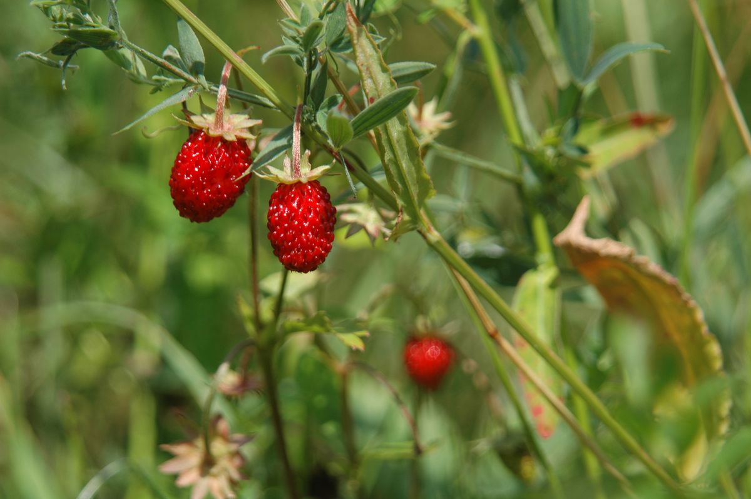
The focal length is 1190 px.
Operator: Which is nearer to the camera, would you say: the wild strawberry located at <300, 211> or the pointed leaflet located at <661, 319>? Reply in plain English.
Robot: The wild strawberry, by the look of it.
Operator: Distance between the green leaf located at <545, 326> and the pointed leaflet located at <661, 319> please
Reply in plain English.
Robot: That's roughly 20 mm.
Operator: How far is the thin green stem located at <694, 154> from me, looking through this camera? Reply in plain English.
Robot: I'd say 212 mm.
